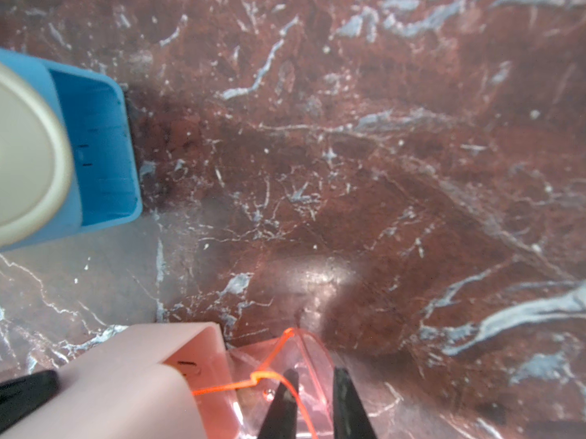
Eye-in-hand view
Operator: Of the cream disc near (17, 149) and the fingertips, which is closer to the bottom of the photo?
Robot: The fingertips.
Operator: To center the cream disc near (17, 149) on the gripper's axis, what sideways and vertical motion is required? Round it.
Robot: 3in to the left; 3in up.
